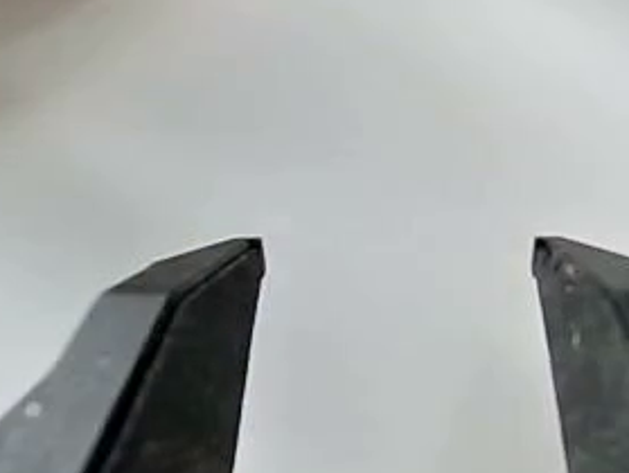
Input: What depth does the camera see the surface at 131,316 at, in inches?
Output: The surface at 131,316 sits about 2.9 inches away.
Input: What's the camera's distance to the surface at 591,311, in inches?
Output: Close to 2.9 inches.
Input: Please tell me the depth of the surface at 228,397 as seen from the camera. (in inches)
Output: Maybe 3.5 inches.
